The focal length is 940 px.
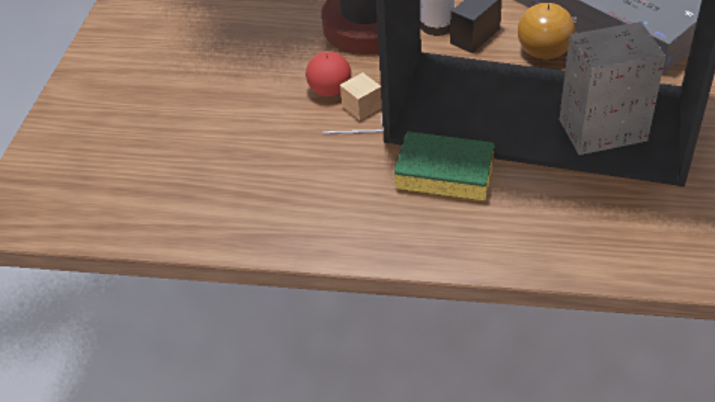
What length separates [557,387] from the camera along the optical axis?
199.3 centimetres

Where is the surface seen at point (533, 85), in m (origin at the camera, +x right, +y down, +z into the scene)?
(0.235, -0.155, 1.237)

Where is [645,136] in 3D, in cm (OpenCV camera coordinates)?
(35.7, -8.0, 114.4)

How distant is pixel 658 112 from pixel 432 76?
302mm

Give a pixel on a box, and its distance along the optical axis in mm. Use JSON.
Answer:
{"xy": [610, 86], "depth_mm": 1068}

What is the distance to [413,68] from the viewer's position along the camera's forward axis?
4.129 ft

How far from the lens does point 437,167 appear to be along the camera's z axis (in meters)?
1.113

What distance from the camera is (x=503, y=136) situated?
1.174m

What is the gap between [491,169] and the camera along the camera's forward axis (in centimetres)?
114.3

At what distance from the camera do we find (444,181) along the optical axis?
1.104 meters

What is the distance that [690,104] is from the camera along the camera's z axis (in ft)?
3.571

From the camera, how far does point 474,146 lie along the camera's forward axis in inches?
44.63

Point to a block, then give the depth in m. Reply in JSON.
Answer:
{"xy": [360, 97], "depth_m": 1.197}
